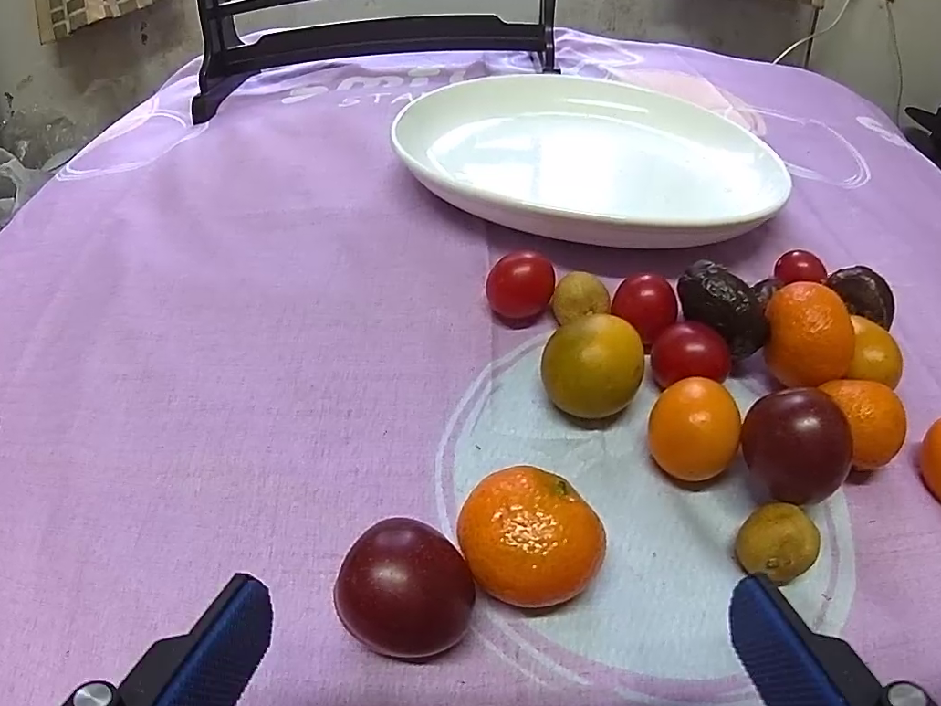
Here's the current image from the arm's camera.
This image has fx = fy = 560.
Q: the depth at the dark plum at pixel column 405, row 586? No need to be exact. Write numbers in words.
A: fourteen centimetres
Q: Is the width of the mandarin at pixel column 531, row 536 above 2 centimetres? Return a boolean.
A: true
Q: Distance of the white oval plate at pixel column 590, row 162 from the lens? No need to be exact. Write numbers in words.
A: thirty-five centimetres
Q: From the camera, how far is the mandarin at pixel column 531, row 536? No need to be exact. Write numbers in words.
A: fifteen centimetres
